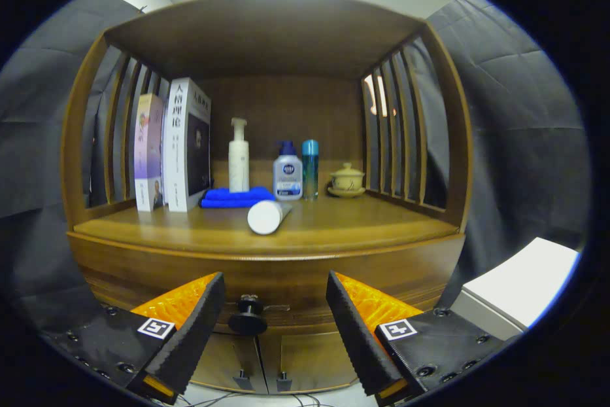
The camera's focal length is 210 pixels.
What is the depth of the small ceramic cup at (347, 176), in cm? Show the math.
Physical size ≈ 7.1 cm
Edges: (331, 173), (362, 180)
Apparent size = √((362 − 331)² + (180 − 173)²) = 32 px
Distance = focal length × physical size ÷ apparent size = 210 × 7.1 ÷ 32 = 46.6 cm
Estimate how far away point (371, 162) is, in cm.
50.7
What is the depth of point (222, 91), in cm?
49.5
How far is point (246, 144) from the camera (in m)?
0.43
